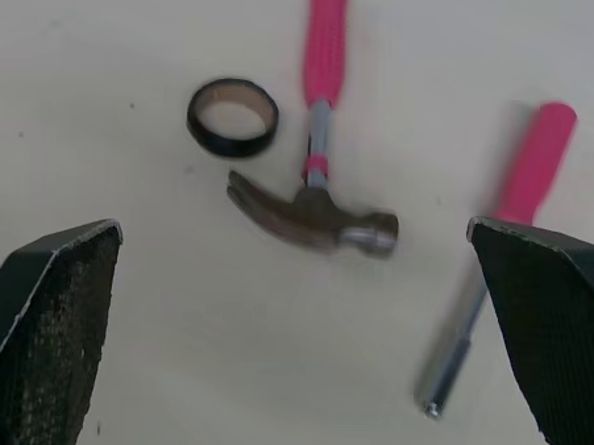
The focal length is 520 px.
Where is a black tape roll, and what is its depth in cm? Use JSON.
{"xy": [240, 92], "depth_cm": 25.2}
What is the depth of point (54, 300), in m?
0.070
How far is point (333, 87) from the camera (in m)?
0.257
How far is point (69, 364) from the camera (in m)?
0.074
